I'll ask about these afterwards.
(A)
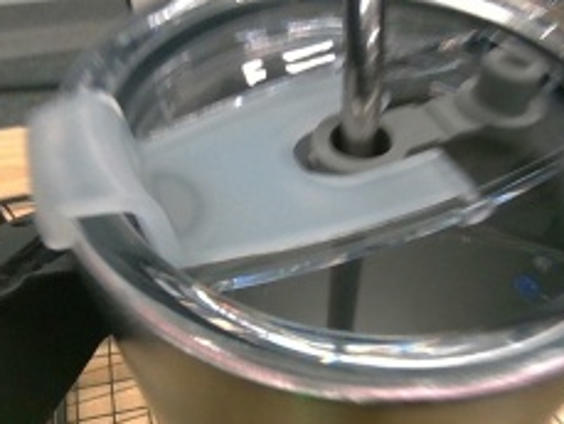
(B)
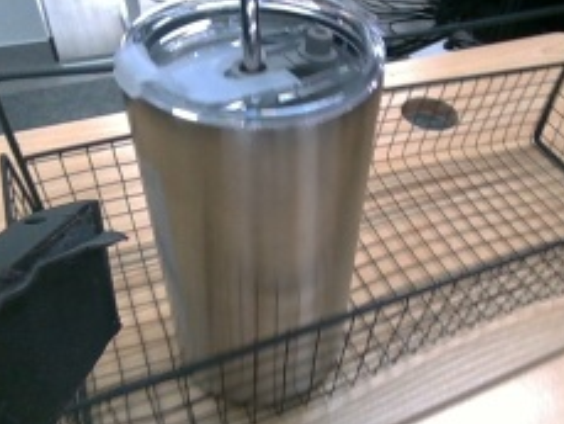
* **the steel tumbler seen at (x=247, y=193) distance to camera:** 0.17 meters.
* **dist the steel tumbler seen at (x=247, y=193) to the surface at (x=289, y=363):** 0.10 meters.
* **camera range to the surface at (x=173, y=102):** 0.16 meters.
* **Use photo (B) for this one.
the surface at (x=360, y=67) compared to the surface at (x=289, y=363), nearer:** The surface at (x=360, y=67).
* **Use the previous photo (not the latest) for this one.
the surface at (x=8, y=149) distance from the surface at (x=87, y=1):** 1.48 meters.
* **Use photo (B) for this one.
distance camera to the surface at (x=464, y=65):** 0.51 meters.
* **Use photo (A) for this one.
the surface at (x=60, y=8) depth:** 1.61 meters.
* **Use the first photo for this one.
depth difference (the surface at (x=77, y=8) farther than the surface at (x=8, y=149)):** 1.29 meters.
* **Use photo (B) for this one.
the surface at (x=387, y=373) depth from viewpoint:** 0.27 meters.
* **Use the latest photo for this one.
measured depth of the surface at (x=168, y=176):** 0.17 meters.
